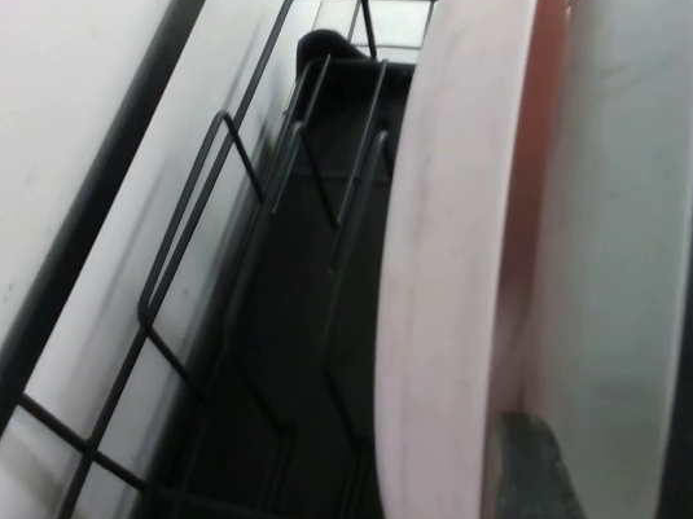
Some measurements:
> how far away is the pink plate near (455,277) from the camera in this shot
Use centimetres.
12.7 cm
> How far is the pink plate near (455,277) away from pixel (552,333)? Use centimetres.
2.0 cm
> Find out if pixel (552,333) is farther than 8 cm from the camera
yes
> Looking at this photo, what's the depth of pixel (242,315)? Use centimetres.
33.4 cm
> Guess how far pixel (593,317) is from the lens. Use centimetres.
12.6 cm
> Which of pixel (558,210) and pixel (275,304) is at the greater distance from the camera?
pixel (275,304)
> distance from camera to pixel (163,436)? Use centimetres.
30.6 cm
